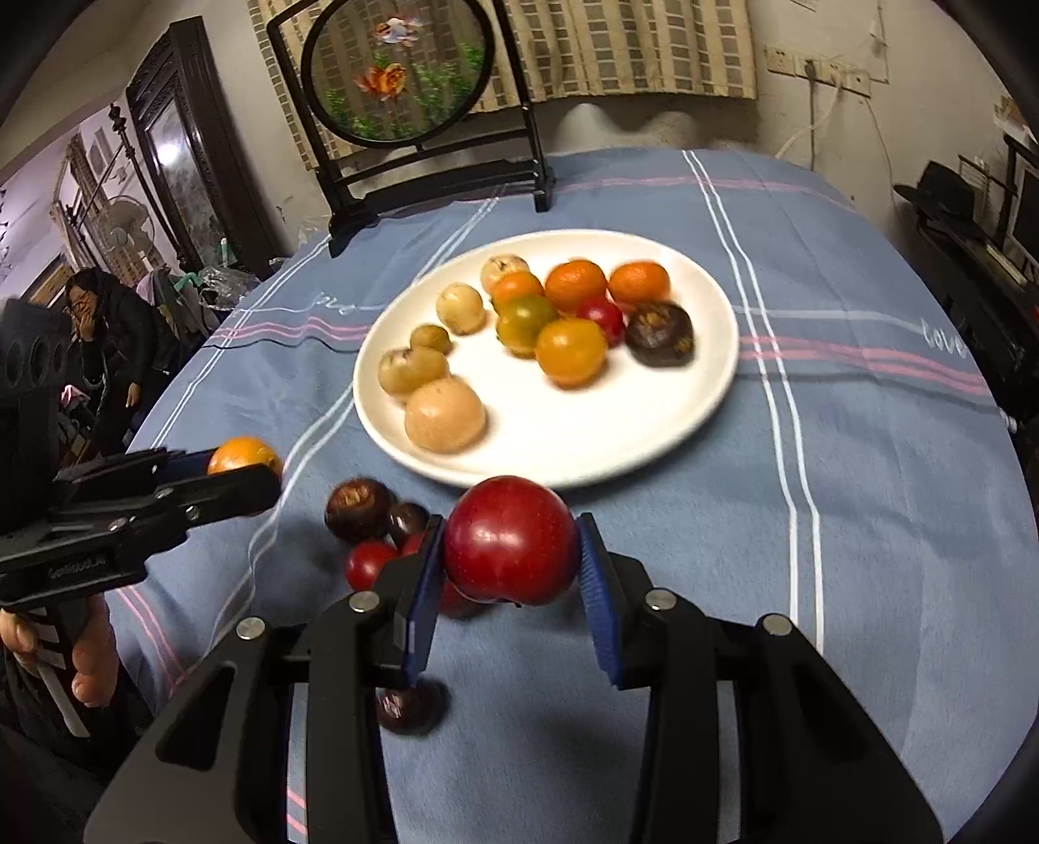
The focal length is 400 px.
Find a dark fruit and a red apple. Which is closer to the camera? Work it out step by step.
Dark fruit: at (658, 335), depth ≈ 22.3 cm
Red apple: at (510, 534), depth ≈ 9.8 cm
Compare the depths: 9.8 < 22.3
Closer: red apple
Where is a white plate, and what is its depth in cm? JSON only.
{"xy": [546, 435], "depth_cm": 22.5}
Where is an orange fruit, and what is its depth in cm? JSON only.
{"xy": [578, 280], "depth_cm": 25.5}
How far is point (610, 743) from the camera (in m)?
0.12
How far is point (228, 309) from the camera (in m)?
1.11
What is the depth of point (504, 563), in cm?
9.5
